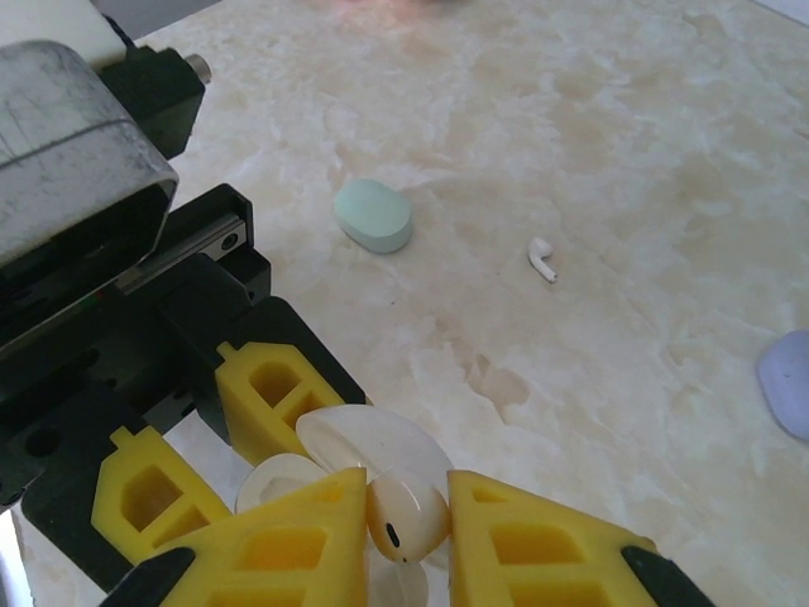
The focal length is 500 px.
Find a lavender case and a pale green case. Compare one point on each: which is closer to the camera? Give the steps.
Lavender case: pixel (790, 380), depth ~ 26.2 cm
Pale green case: pixel (373, 215), depth ~ 34.1 cm
Depths: 26.2 < 34.1
Answer: lavender case
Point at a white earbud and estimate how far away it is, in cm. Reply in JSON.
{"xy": [411, 506], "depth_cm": 8.3}
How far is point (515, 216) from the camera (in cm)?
36.1
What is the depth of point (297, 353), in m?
0.125
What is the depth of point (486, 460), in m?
0.280
